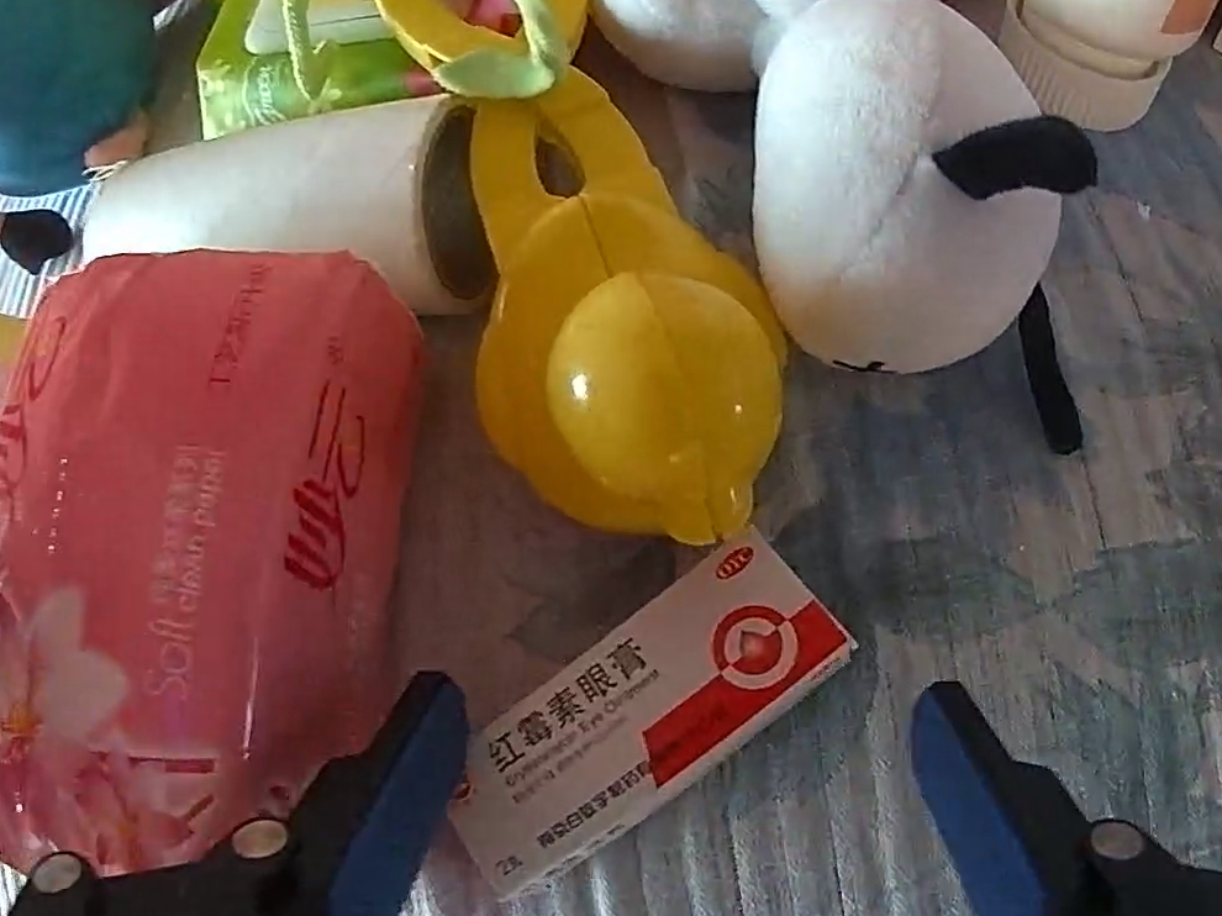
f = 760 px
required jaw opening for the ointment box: 2.7 cm
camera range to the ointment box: 11.5 cm
